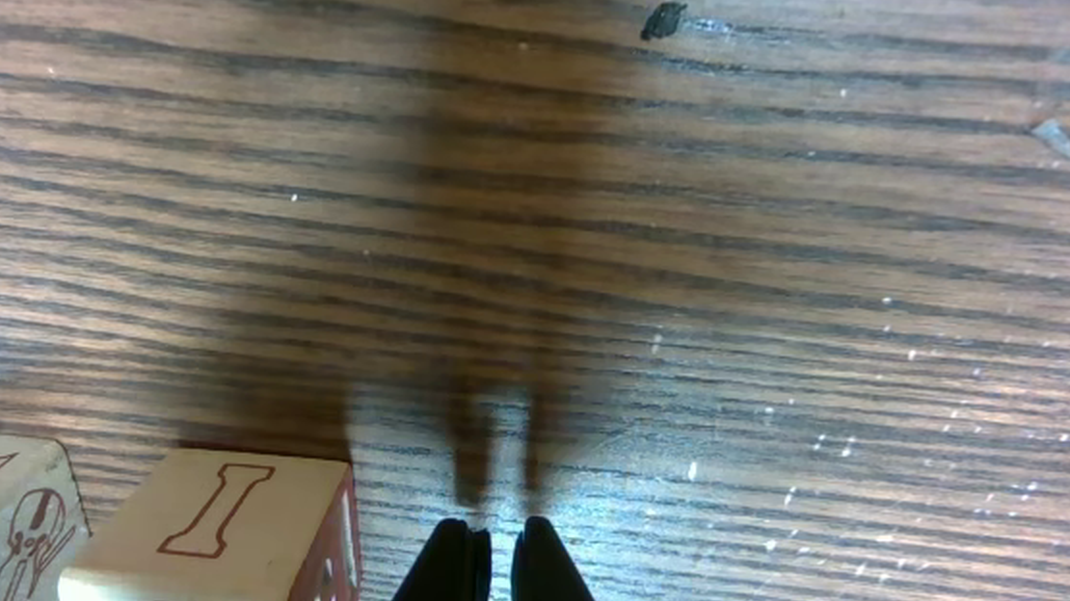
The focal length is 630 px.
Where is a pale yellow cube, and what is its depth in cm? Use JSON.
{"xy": [213, 580], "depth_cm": 7.9}
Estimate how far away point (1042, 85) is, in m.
0.072
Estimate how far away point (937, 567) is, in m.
0.100
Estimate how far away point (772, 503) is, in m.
0.098
